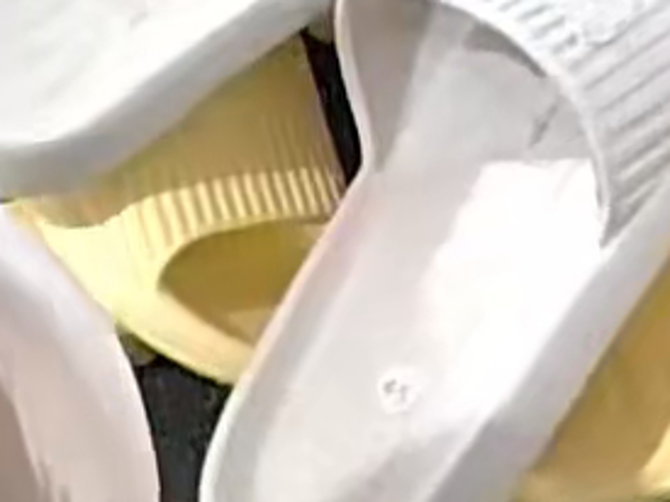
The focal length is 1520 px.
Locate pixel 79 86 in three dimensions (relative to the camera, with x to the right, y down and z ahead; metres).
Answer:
(-0.077, -0.050, 0.454)

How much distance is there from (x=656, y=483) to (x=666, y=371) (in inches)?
1.29

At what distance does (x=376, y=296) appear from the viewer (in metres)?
0.457

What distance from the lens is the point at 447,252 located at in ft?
1.488

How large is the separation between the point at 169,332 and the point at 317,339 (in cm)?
4.8

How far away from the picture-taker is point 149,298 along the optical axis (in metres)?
0.468

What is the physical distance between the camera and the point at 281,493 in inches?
17.06

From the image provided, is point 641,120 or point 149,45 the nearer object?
point 641,120

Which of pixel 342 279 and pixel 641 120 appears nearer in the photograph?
pixel 641 120

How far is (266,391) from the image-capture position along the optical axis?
45.1 cm

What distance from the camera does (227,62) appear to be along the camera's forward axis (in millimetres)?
461

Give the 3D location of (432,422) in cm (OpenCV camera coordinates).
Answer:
(2.7, 4.7, 42.6)

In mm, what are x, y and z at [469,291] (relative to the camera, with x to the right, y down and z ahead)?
(38, 11, 443)

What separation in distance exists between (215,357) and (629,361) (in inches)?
4.86

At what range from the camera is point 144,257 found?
47.0cm

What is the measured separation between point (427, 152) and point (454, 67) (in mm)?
30

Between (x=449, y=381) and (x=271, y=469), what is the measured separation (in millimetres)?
57

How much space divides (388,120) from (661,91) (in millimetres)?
102

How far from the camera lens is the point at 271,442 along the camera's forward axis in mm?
443

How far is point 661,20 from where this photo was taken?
1.361 ft
